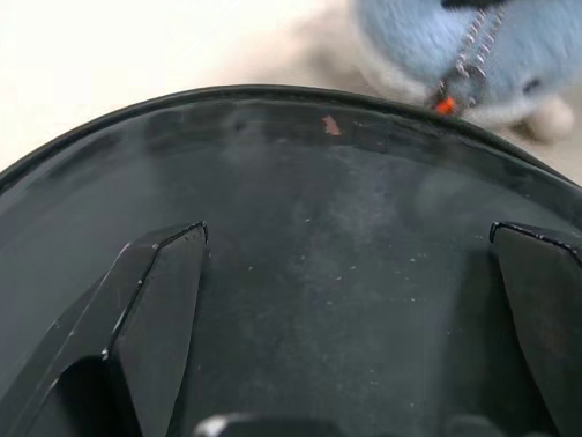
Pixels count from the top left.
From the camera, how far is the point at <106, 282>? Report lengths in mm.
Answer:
Around 71 mm.
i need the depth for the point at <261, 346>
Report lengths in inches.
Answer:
3.8 in, roughly.
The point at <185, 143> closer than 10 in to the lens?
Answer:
yes
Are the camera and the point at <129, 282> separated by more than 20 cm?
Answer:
no
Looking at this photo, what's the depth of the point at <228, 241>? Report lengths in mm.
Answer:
That's 114 mm.
